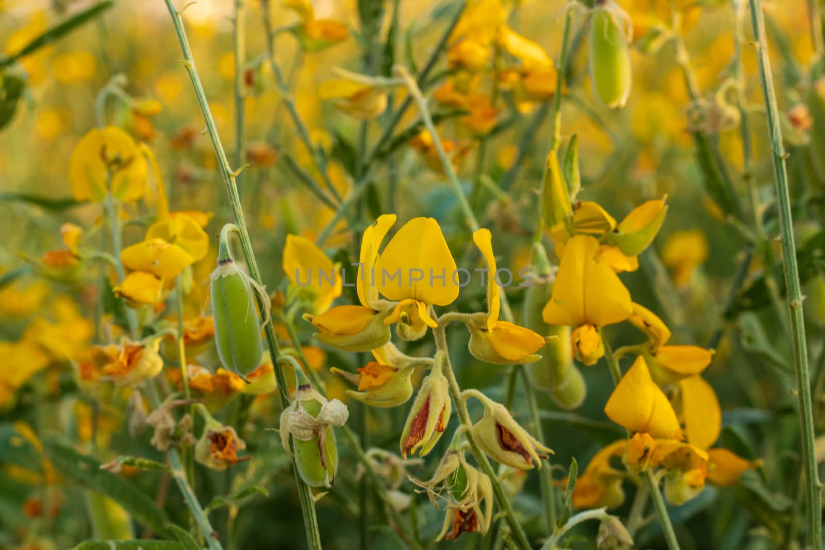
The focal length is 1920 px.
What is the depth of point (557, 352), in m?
0.501
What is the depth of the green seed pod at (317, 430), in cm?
44.5
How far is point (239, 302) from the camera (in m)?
0.446
